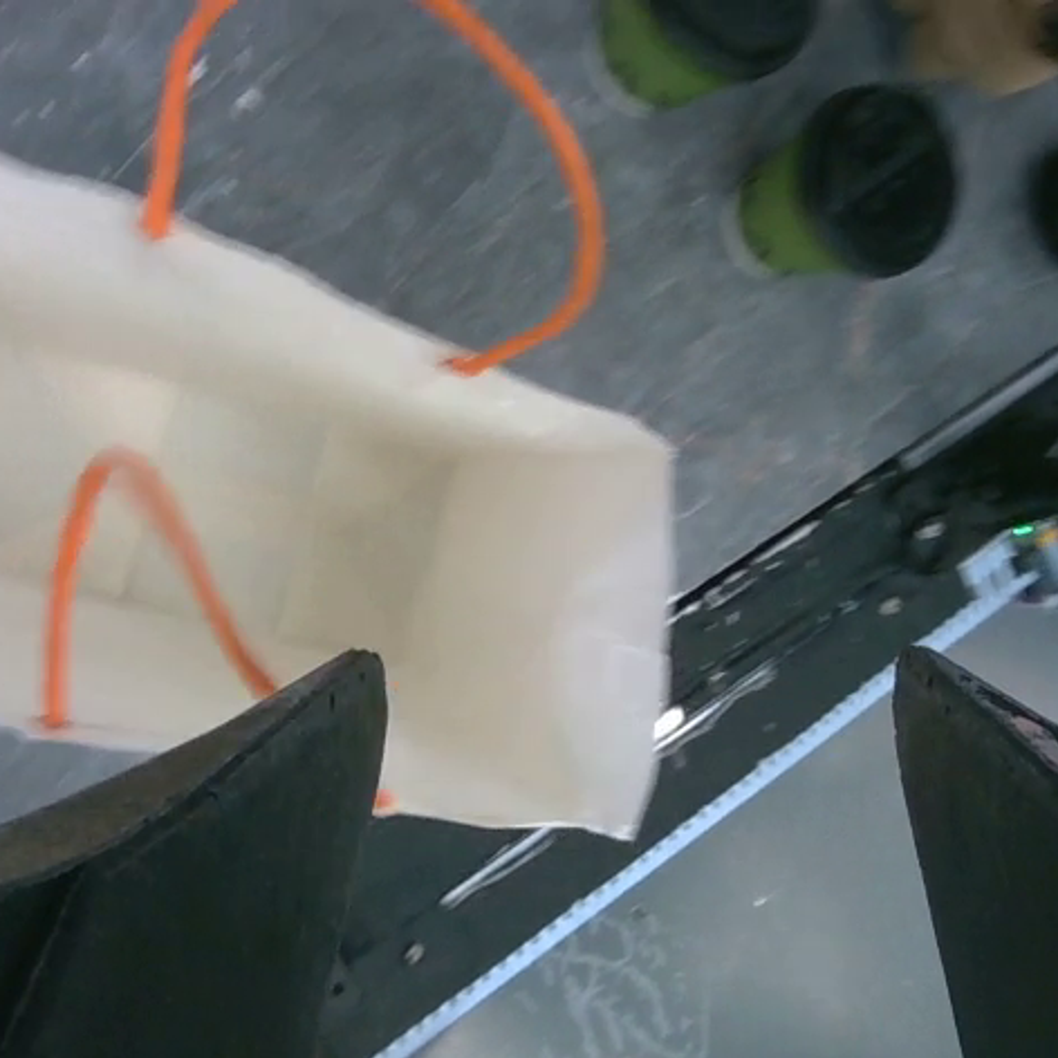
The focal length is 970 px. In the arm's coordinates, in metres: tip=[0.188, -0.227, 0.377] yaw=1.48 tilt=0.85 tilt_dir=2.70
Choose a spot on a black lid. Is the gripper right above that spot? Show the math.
Black lid: at (879, 162)
Where the gripper would land: (371, 514)
Gap right in the image: about 0.223 m
Gap up in the image: about 0.166 m
Image right, in the arm's axes = (cos(yaw), sin(yaw)) = (cos(1.48), sin(1.48)) = (0.091, 0.996)
Image up, in the arm's axes = (-sin(yaw), cos(yaw)) = (-0.996, 0.091)
Move = gap right * image right + gap up * image up = 0.223 * (0.091, 0.996) + 0.166 * (-0.996, 0.091) = (-0.145, 0.237) m
Target = tip + move = (0.188, -0.227) + (-0.145, 0.237) = (0.043, 0.010) m
Length of the move = sqrt((-0.145)^2 + 0.237^2) = 0.278 m
Lined up (within 0.02 m)? 0.278 >= 0.02, so no
